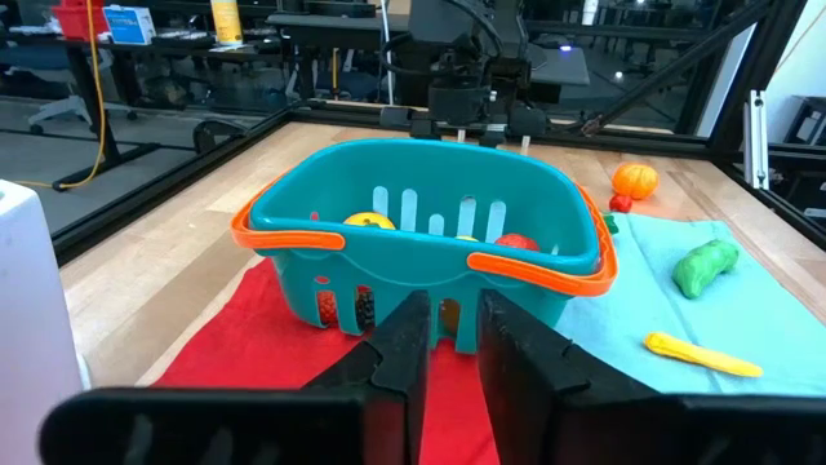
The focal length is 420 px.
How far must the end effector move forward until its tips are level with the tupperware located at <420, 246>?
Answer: 0.11 m
